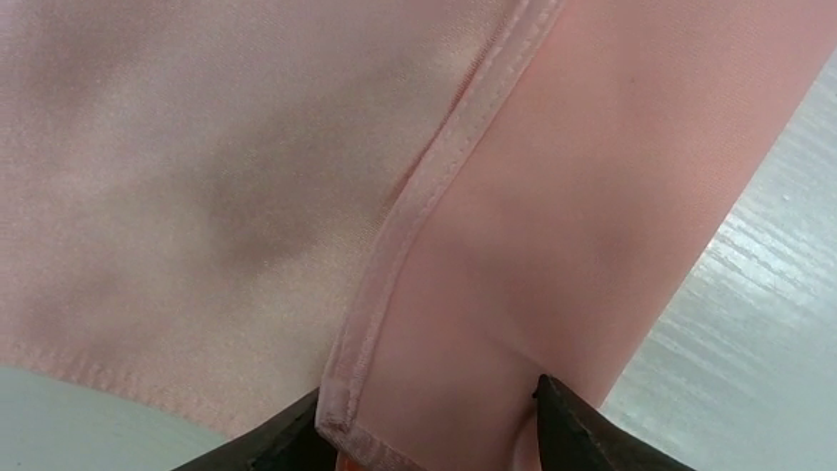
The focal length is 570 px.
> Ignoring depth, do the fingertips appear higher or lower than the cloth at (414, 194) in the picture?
lower
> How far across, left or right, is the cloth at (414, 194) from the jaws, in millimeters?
left by 6 millimetres
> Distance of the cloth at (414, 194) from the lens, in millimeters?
approximately 137 millimetres
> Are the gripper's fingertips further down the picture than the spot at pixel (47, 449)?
no
